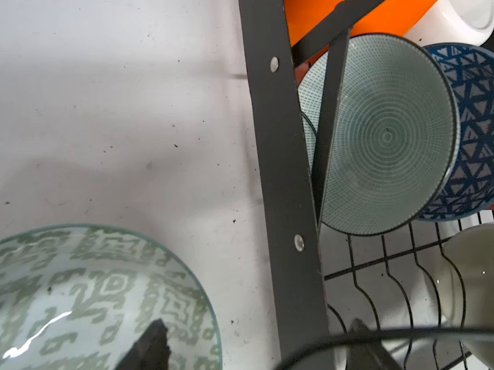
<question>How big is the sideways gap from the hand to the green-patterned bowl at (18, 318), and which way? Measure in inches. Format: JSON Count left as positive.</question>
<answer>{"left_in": 4.2}</answer>
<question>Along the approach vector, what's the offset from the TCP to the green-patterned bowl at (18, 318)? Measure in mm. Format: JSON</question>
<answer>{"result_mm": 31}</answer>
